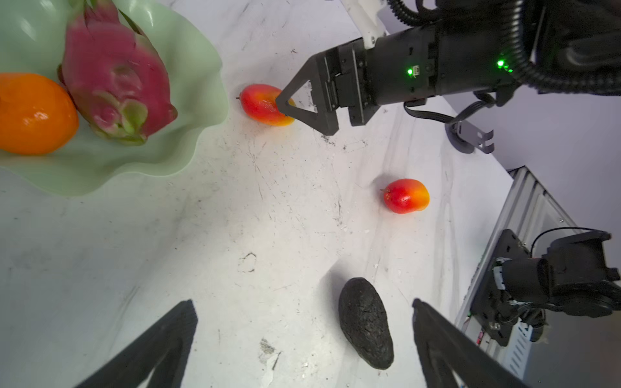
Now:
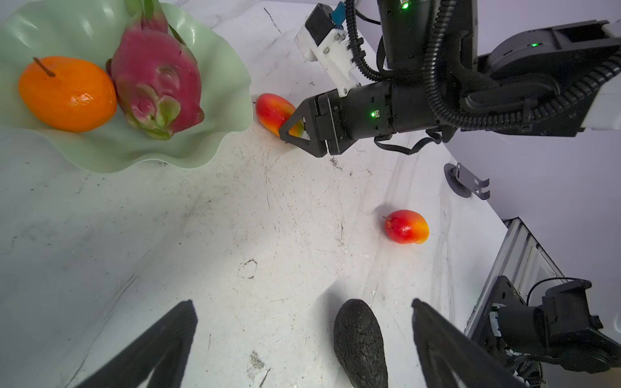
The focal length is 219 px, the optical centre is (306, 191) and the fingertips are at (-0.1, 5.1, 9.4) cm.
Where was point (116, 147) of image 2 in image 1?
[91, 160]
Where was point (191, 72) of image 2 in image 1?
[152, 66]
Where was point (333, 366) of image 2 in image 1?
[341, 340]
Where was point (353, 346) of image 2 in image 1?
[357, 324]
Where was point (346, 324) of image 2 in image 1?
[349, 304]
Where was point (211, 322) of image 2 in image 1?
[217, 319]
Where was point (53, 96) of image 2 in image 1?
[4, 122]
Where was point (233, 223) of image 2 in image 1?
[227, 219]
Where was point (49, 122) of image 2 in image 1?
[9, 149]
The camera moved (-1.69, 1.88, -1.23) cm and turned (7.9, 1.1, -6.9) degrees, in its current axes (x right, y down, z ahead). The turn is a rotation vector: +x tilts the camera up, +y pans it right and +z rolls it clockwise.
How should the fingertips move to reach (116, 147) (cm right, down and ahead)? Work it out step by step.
In image 1: (91, 160)
Lens distortion: small
Corrected for the turn = (91, 160) rotated by (-7.9, -1.1, 6.9) degrees = (90, 164)
Parallax in x = 90 - 116 = -26 px
Pixels from centre = 90 - 306 = -216 px
Depth = (focal length · move right - pixels from centre · move ahead) / parallax = (219 · (-1.69) - (-216) · (-1.23)) / (-26) = (-370.11 - 265.68) / (-26) = -635.79 / (-26) = 24.5 cm
Right of the camera ≈ -21.3 cm
Down from the camera ≈ -4.5 cm
From the fingertips = (right, down, depth) - fingertips = (-21.3, -4.5, 24.5) - (-0.1, 5.1, 9.4) = (-21.2, -9.6, 15.1) cm
Between the fingers? no
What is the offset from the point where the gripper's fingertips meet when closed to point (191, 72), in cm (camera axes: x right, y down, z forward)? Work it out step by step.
In image 1: (152, 66)
Lens distortion: small, but non-square pixels can throw off triangulation
Estimated depth ≈ 23.4 cm
Right of the camera ≈ -12.3 cm
Down from the camera ≈ -11.9 cm
From the fingertips = (right, down, depth) - fingertips = (-12.3, -11.9, 23.4) - (-0.1, 5.1, 9.4) = (-12.2, -17.0, 14.0) cm
Between the fingers? no
